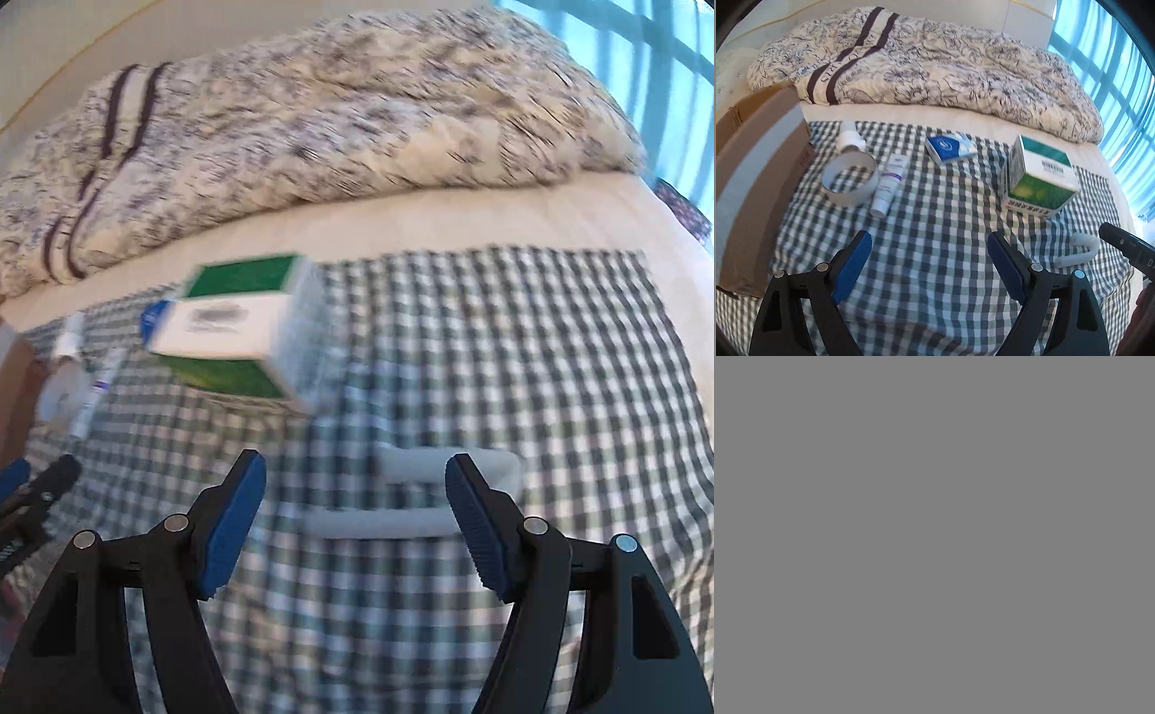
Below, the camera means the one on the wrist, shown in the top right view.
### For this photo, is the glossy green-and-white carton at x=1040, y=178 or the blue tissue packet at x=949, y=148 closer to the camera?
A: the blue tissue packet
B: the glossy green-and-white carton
B

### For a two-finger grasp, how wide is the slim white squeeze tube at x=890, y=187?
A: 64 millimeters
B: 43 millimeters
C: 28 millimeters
C

